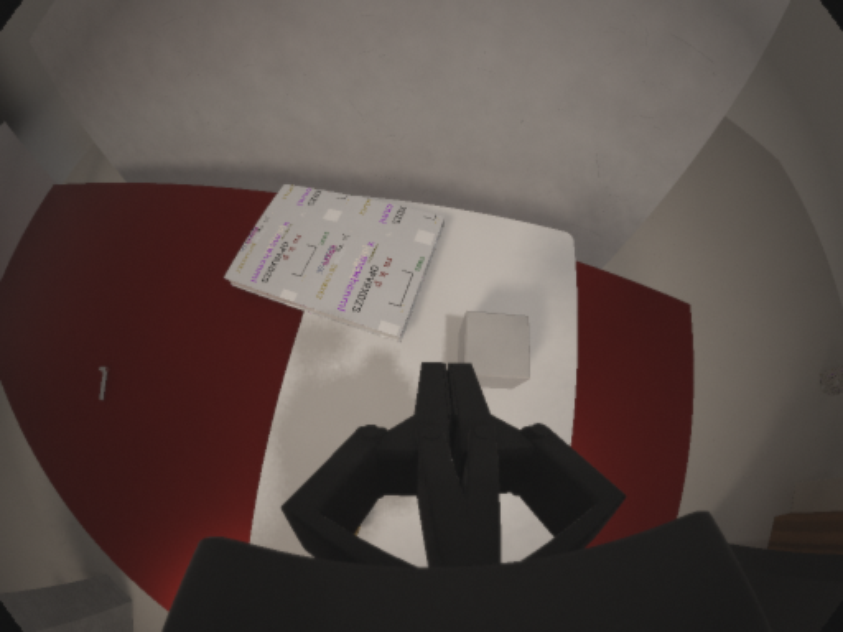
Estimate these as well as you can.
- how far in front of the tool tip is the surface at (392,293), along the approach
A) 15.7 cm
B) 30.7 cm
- A) 15.7 cm
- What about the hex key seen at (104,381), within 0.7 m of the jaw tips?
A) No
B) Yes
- B) Yes
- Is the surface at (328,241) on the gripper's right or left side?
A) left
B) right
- A) left
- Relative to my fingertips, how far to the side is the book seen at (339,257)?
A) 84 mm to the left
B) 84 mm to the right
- A) 84 mm to the left
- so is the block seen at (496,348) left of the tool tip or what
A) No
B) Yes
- A) No
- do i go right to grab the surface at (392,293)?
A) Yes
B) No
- B) No
